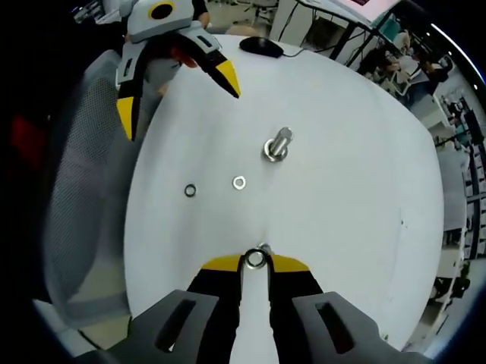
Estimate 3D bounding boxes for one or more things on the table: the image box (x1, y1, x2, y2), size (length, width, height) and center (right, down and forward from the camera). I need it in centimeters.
1. silver metal bolt: [263, 127, 293, 162], [3.5, 2.7, 6.6], [4.6, -4.7, 21.2] cm

